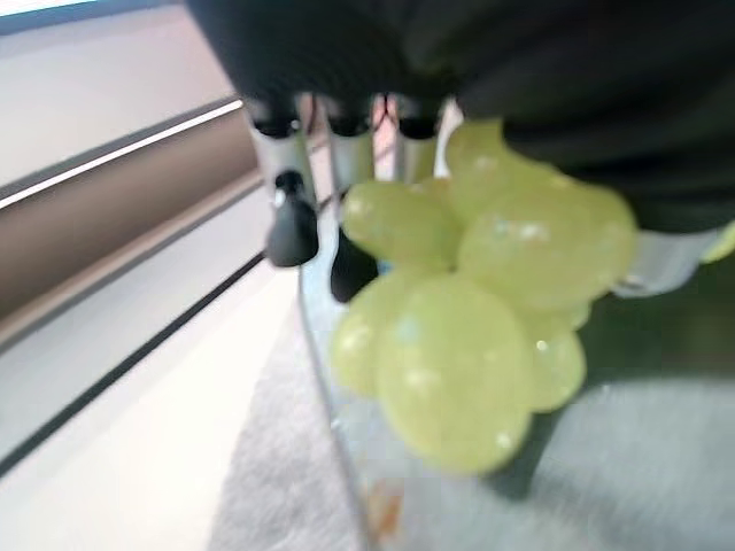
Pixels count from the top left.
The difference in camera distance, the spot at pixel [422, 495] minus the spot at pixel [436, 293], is 3.7 centimetres.
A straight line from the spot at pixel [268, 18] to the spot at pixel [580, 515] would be 12.9 centimetres long.
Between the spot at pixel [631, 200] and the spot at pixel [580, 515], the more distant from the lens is the spot at pixel [580, 515].
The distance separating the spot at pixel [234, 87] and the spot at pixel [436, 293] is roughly 6.3 centimetres.
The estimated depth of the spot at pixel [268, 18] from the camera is 5.9 centimetres.
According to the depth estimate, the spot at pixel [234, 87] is 7.8 centimetres from the camera.
